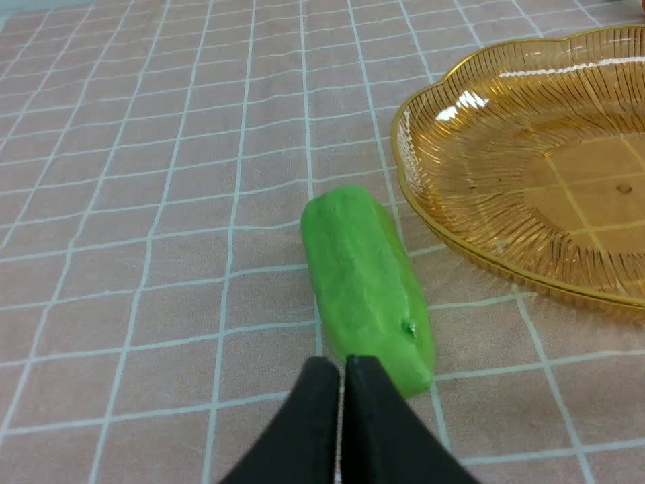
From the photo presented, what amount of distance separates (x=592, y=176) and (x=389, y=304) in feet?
0.58

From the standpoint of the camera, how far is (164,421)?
0.26 meters

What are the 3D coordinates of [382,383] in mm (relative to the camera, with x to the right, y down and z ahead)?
(10, 24, 102)

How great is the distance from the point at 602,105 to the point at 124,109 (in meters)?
0.35

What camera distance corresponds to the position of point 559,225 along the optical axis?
12.40 inches

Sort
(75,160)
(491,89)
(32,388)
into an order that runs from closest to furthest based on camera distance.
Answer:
(32,388)
(491,89)
(75,160)

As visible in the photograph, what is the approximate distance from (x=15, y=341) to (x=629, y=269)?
11.89 inches

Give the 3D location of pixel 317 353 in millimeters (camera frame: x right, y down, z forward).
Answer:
(-2, 51, 275)

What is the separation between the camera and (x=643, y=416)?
0.23m

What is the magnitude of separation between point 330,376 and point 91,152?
0.39 m

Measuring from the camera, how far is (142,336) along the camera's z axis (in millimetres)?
299

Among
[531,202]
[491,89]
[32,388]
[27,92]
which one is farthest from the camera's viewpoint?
[27,92]

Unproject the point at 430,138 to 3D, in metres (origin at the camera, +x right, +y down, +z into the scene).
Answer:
(0.064, -0.061, 0.360)

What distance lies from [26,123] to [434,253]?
0.37 metres

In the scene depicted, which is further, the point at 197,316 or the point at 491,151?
the point at 491,151

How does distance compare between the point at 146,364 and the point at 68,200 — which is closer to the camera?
the point at 146,364

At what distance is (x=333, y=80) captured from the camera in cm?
48.0

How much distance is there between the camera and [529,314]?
0.27 m

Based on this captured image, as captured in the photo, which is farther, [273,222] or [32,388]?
[273,222]

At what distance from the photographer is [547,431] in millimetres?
231

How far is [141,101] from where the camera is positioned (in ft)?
1.64

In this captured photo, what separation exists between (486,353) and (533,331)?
0.079ft

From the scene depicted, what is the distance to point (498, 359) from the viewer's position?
0.26 m
